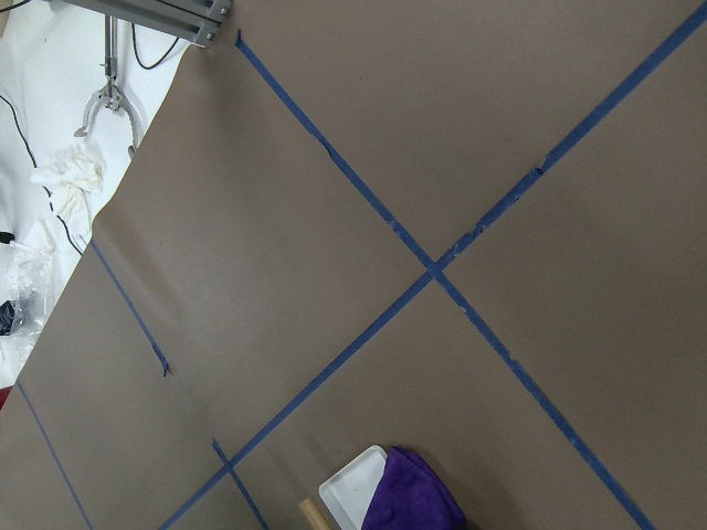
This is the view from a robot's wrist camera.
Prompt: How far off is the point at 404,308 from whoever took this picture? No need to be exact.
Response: 20 inches

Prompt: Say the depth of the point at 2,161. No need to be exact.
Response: 44 inches

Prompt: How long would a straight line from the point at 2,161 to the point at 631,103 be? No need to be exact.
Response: 48 inches

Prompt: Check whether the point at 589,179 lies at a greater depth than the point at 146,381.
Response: No

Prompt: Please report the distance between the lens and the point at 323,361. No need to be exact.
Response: 22 inches

